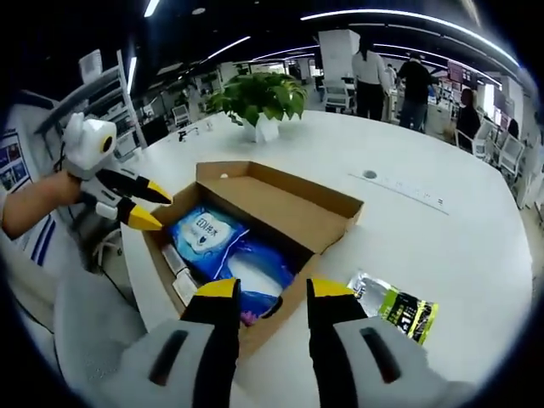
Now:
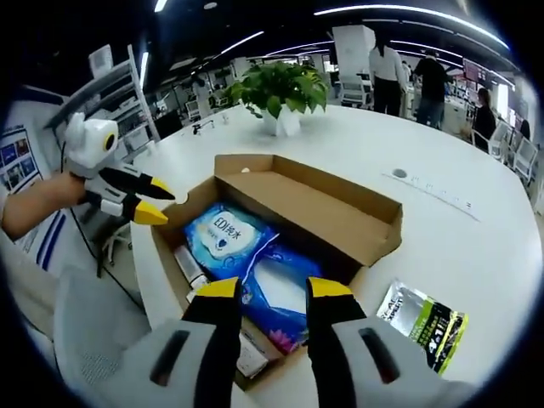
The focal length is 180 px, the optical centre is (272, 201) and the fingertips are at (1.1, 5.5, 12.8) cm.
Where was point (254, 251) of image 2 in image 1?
[227, 245]
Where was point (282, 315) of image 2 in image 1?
[251, 297]
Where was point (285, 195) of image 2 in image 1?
[256, 198]
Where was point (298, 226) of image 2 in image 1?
[265, 224]
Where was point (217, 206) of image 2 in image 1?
[198, 208]
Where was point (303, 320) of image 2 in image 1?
[267, 300]
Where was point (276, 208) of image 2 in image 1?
[248, 209]
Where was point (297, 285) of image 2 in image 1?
[264, 272]
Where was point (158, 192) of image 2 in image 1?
[154, 195]
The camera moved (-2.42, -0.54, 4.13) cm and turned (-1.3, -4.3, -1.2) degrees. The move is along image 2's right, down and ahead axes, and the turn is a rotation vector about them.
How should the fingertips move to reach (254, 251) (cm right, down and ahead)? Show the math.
Match in image 1: (227, 245)
Lens distortion: small
Without the rotation = (227, 245) rotated by (1.3, 4.3, 1.2) degrees = (240, 239)
Parallax in x = 240 - 254 = -14 px
Pixels from centre = 240 - 272 = -32 px
Depth = (focal length * move right - pixels from centre * move ahead) / parallax = (180 * (-2.42) - (-32) * 4.13) / (-14) = (-435.6 - (-132.16)) / (-14) = -303.44 / (-14) = 21.7 cm
Right of the camera: about -2.3 cm
Down from the camera: about 6.3 cm
From the fingertips = (right, down, depth) - fingertips = (-2.3, 6.3, 21.7) - (1.1, 5.5, 12.8) = (-3.4, 0.8, 8.9) cm
Would the fingertips close on that exact spot? no
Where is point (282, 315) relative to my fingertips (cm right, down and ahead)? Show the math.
Match in image 1: (251, 297)
Lens distortion: too large to triangulate
Estimated depth: about 15.1 cm
Right of the camera: about 1.0 cm
Down from the camera: about 11.3 cm
From the fingertips = (right, down, depth) - fingertips = (1.0, 11.3, 15.1) - (1.1, 5.5, 12.8) = (-0.1, 5.8, 2.3) cm
Would the fingertips close on that exact spot? no
